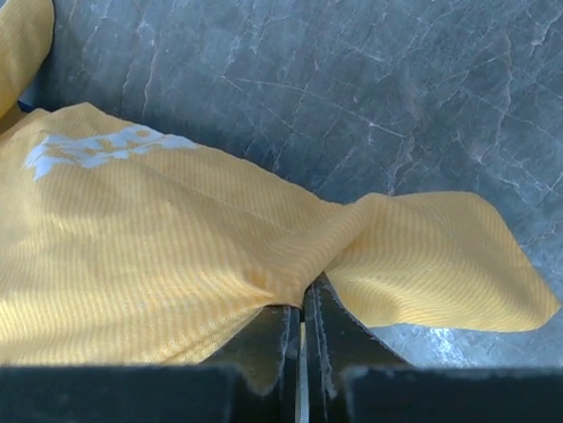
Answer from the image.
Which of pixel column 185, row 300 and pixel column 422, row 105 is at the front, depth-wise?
Looks like pixel column 185, row 300.
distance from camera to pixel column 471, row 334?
It's roughly 25.3 centimetres from the lens.
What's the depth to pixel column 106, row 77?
About 37.2 centimetres from the camera.
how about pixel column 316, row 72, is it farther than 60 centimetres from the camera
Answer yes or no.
no
